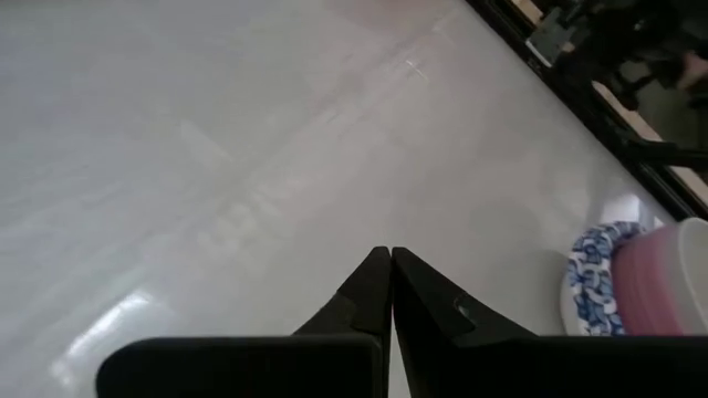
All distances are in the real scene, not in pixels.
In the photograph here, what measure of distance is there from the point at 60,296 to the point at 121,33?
0.183 m

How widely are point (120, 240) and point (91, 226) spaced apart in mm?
16

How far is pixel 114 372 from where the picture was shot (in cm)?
3.6

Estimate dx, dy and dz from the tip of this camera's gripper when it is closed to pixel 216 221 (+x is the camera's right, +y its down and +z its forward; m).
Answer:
(-0.099, -0.007, 0.117)

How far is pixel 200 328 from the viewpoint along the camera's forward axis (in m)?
0.199

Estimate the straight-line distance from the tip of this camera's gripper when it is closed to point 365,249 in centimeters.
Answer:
16.1

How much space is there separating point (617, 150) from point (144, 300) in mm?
616

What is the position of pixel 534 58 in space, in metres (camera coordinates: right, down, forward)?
(0.261, -0.213, 0.522)

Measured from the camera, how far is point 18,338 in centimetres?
16.3

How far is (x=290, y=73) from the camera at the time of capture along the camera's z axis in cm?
31.0

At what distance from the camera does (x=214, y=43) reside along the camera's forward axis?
0.285 meters

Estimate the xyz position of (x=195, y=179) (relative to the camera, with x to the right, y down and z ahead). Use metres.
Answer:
(-0.105, -0.015, 0.231)

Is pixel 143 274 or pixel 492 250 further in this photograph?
pixel 492 250

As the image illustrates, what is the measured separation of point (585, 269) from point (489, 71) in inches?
11.81

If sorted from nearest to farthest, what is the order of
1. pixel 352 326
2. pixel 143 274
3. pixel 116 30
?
pixel 352 326
pixel 143 274
pixel 116 30

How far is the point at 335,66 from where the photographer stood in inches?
13.45

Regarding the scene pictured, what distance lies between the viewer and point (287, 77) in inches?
12.06

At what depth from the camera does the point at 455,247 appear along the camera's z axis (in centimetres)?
31.4

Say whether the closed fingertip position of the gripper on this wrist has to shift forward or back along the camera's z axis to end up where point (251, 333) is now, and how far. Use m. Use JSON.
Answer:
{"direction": "forward", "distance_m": 0.101}

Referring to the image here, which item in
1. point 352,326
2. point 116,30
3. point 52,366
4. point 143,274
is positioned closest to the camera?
point 352,326

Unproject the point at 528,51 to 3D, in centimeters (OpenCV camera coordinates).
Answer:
(25.1, -22.2, 52.1)

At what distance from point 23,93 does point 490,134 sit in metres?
0.407

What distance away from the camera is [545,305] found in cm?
33.7

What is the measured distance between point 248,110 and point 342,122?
0.266 feet

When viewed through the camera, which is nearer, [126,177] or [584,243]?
[126,177]

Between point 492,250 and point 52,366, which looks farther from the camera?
point 492,250

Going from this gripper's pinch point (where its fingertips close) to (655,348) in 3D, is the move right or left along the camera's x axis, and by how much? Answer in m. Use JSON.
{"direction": "right", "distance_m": 0.019}
